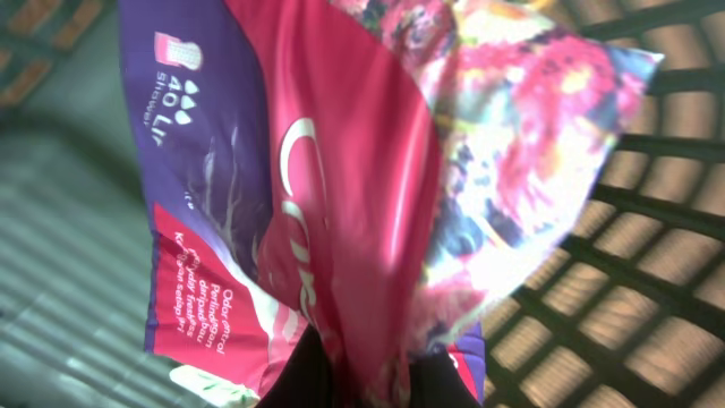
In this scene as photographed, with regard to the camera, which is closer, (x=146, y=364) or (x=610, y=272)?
(x=610, y=272)

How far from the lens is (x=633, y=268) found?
0.156 meters

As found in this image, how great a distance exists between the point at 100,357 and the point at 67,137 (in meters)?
0.140

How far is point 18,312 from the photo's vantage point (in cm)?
21.7

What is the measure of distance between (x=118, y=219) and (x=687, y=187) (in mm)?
290

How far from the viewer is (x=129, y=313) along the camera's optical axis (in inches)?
9.06

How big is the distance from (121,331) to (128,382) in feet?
0.130

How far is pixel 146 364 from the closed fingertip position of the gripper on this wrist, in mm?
217

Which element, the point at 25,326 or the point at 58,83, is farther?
the point at 25,326

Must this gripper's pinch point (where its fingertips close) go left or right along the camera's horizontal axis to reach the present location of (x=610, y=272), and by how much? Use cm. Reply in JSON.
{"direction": "right", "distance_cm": 11.0}

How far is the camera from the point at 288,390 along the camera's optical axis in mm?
60

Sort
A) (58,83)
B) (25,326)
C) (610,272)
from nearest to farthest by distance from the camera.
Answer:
(610,272) → (58,83) → (25,326)

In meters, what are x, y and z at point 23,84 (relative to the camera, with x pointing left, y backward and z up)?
(0.174, -0.186, 0.062)

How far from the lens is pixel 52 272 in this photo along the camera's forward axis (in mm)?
215

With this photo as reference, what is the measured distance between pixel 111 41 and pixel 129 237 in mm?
109

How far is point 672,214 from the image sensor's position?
15.7cm

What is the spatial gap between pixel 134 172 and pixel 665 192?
10.70 inches

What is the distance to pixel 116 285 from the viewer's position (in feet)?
0.734

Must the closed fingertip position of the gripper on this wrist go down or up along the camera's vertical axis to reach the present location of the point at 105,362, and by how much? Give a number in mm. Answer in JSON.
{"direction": "down", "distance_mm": 68}

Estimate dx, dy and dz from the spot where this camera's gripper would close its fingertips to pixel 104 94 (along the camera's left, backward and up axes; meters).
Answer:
(0.138, -0.100, 0.093)

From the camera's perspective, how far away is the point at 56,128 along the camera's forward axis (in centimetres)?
19.5

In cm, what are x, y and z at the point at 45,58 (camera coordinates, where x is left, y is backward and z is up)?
(16.2, -18.5, 7.5)

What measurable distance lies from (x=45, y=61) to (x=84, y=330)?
15.8cm

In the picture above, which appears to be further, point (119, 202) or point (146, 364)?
point (146, 364)

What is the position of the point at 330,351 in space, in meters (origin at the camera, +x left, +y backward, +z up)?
(0.007, -0.074, -0.029)

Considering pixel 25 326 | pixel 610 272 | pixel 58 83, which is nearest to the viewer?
pixel 610 272

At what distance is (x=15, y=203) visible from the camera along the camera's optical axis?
201mm
